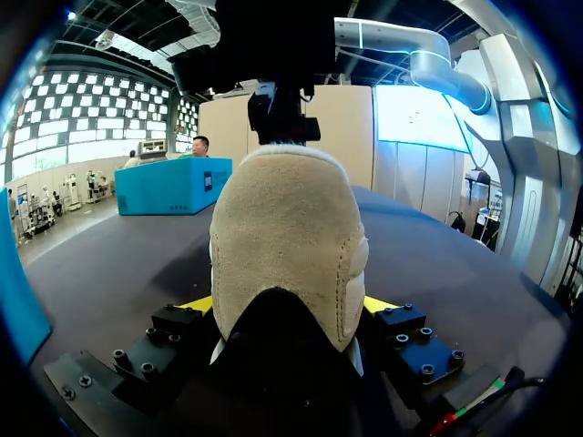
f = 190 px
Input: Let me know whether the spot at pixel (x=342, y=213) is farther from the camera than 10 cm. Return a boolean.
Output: False
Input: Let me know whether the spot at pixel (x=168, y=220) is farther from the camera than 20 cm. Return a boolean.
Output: True
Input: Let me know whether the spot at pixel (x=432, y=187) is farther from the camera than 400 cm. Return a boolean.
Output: False
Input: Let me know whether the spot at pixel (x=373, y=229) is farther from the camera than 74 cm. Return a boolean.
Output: False
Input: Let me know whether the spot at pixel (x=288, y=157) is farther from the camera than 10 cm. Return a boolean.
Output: False
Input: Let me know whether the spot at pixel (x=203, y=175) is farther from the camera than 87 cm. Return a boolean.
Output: False
